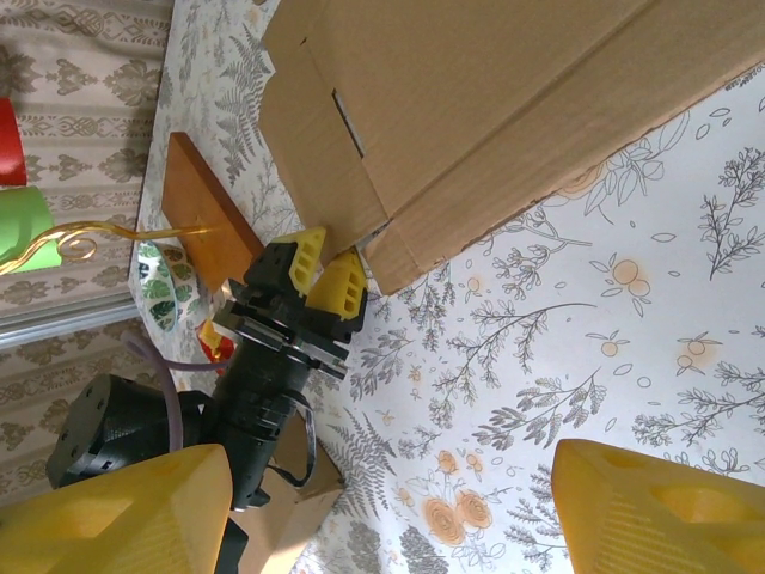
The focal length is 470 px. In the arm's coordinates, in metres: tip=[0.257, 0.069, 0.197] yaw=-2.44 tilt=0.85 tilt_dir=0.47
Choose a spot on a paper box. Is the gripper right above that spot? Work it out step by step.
Paper box: at (502, 107)
Spot straight below the gripper: (684, 287)
Offset right in the picture ≈ -0.099 m
Offset up in the picture ≈ 0.086 m
Picture right, in the arm's axes = (cos(yaw), sin(yaw)) = (cos(-2.44), sin(-2.44)) = (-0.764, -0.645)
Picture up, in the arm's axes = (-sin(yaw), cos(yaw)) = (0.645, -0.764)
Move = offset right × picture right + offset up × picture up = -0.099 × (-0.764, -0.645) + 0.086 × (0.645, -0.764) = (0.131, -0.002) m
Target = tip + move = (0.257, 0.069) + (0.131, -0.002) = (0.388, 0.067) m
Distance to move = √(0.131² + (-0.002)²) = 0.131 m
Lined up (within 0.02 m)? 0.131 ≥ 0.02, so no
